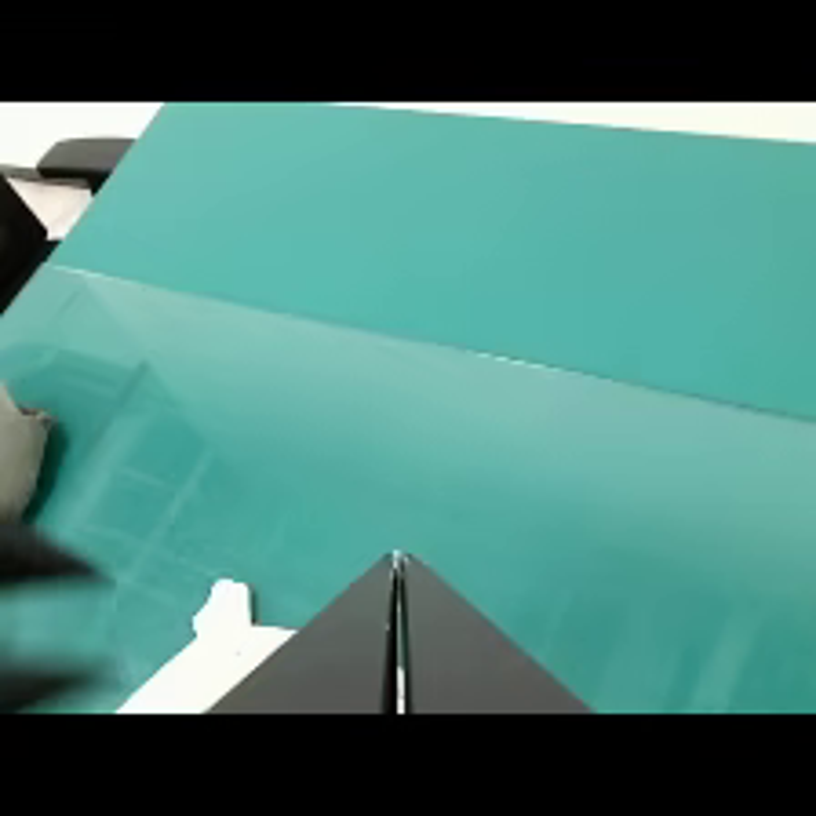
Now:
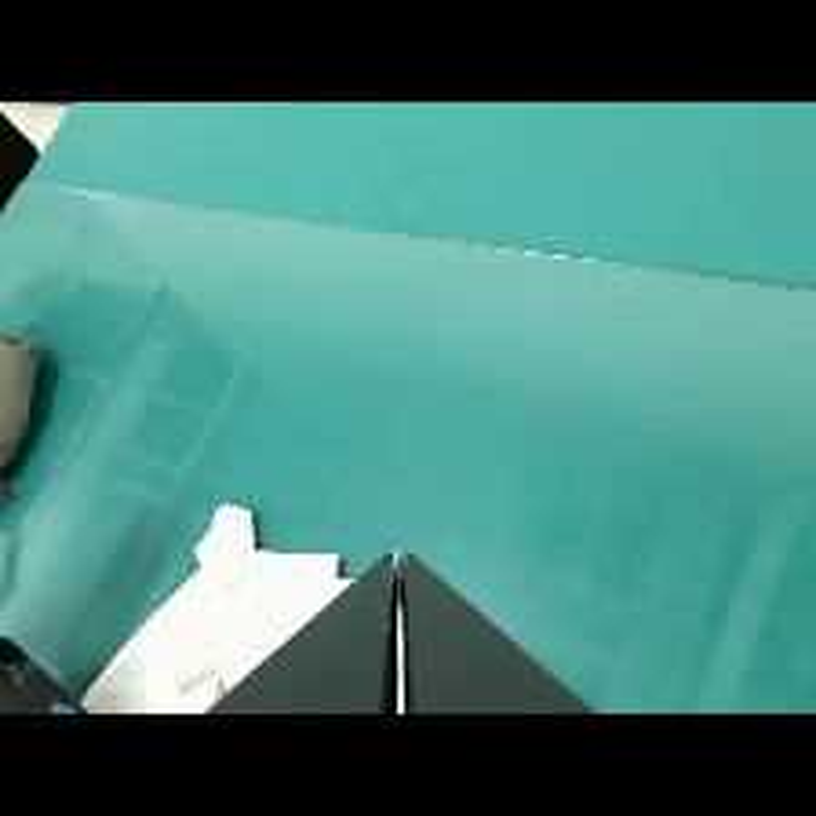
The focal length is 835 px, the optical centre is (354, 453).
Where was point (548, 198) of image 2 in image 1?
[536, 317]
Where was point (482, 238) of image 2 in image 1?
[475, 348]
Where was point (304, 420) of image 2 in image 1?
[303, 504]
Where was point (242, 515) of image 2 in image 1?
[240, 590]
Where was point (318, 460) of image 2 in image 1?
[316, 542]
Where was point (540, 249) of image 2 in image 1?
[528, 362]
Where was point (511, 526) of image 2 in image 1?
[496, 613]
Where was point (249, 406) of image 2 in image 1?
[251, 487]
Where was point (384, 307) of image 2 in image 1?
[383, 404]
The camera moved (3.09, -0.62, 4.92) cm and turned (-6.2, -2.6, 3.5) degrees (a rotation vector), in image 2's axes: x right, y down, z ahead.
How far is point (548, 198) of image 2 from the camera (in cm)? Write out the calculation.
Match in image 1: (536, 317)
Lens distortion: small
With the camera's turn undone = (536, 317) rotated by (6.2, 2.6, -3.5) degrees = (569, 208)
Shift in x = 569 - 548 = 21 px
Pixels from centre = 569 - 354 = 215 px
Depth = (focal length · move right - pixels from centre · move ahead) / shift = (835 · 3.09 - 215 · 4.92) / 21 = (2580.15 - 1057.8) / 21 = 1522.35 / 21 = 72.5 cm
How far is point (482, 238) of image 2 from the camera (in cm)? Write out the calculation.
Match in image 1: (475, 348)
Lens distortion: small
With the camera's turn undone = (475, 348) rotated by (6.2, 2.6, -3.5) degrees = (507, 245)
Shift in x = 507 - 482 = 25 px
Pixels from centre = 507 - 354 = 153 px
Depth = (focal length · move right - pixels from centre · move ahead) / shift = (835 · 3.09 - 153 · 4.92) / 25 = (2580.15 - 752.76) / 25 = 1827.39 / 25 = 73.1 cm
